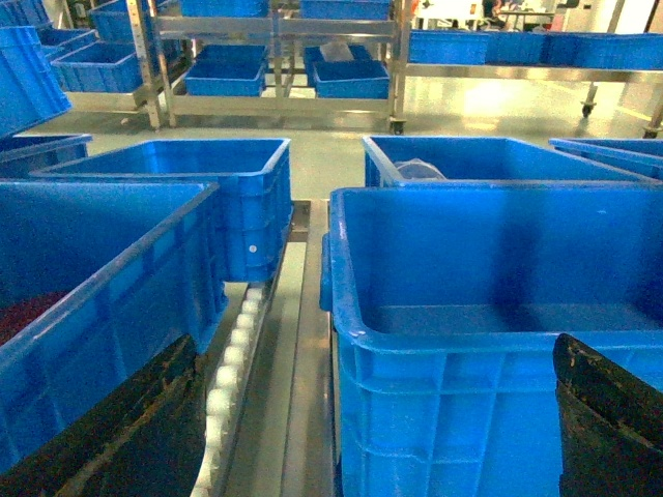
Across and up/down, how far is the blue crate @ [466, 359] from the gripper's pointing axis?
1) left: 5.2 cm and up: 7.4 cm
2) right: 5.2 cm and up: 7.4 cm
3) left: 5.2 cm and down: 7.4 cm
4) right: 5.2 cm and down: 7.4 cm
4) right: 5.2 cm and down: 7.4 cm
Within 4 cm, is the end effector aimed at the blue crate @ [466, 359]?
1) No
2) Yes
1) No
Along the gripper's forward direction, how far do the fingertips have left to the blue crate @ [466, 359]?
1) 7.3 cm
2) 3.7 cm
1) 7.3 cm
